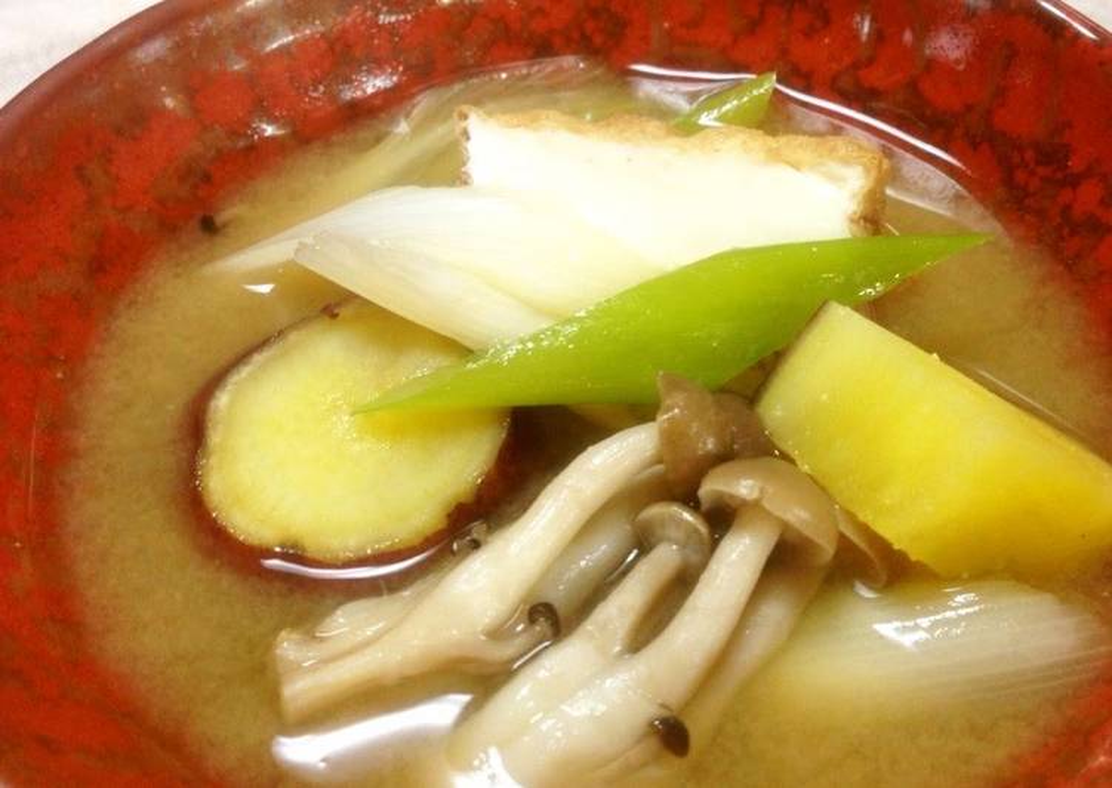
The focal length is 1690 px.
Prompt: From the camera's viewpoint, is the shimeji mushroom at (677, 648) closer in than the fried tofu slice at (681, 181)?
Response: Yes.

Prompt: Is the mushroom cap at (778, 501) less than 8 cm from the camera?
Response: No.

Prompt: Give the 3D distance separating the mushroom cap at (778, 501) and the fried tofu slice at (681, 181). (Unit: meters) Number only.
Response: 0.052

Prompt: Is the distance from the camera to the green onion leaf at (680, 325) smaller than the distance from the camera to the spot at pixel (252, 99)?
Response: Yes.

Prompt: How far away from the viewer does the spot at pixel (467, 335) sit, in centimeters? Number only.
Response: 18.7

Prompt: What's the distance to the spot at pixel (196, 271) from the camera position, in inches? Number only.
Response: 8.5

